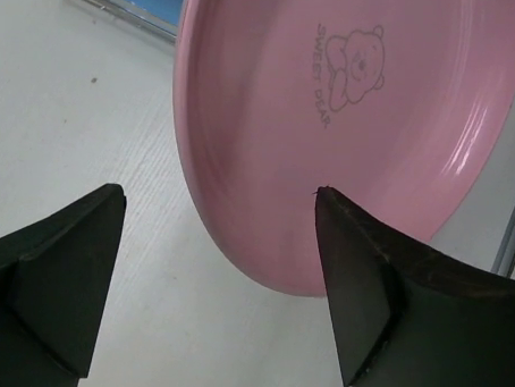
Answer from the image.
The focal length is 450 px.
From the camera's own point of view, is the pink plate @ x=353, y=39 toward its left or right?
A. right
B. left
A.
Would the pink plate @ x=353, y=39 get closer to the centre if the camera's view shifted right?
A. no
B. yes
B.
